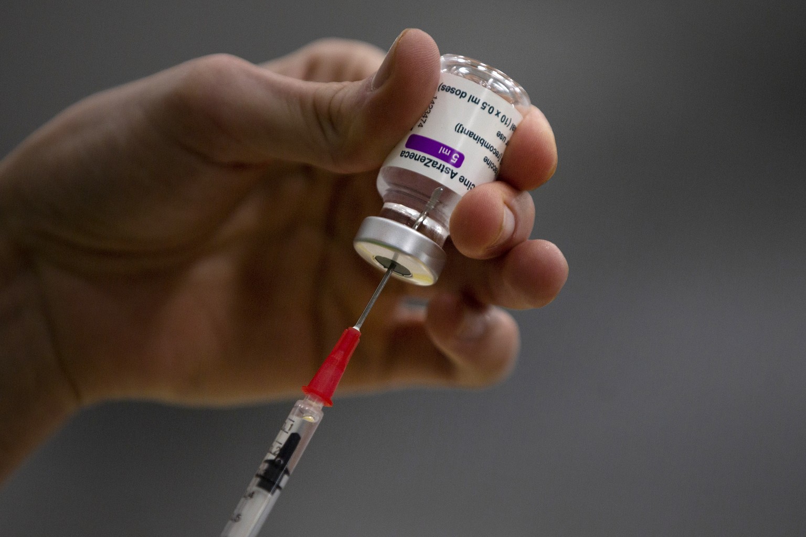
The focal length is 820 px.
### Tell me the distance between the camera and the vial label @ [458, 135]. Give it in inches. No need to be exact. Don't use digits.
Seven inches

### How wide is the vial label @ [458, 135] where the fingers would close on it (inches)? No need to be exact. Don't use digits.
One inch

### how far between the vial label @ [458, 135] and the silver crimp cap @ [400, 250]
Give it in inches. No need to be exact. Don't use digits.
One inch

### Depth reading at the silver crimp cap (inches)? No need to be exact. Don't use digits.
Seven inches

